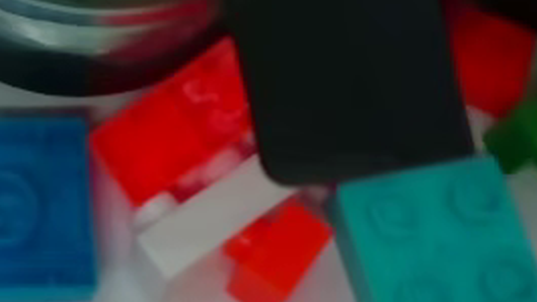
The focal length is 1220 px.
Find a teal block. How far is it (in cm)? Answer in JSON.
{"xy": [438, 256], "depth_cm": 21.5}
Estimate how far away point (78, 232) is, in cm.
20.8
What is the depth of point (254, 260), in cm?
20.8
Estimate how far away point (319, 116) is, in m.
0.13
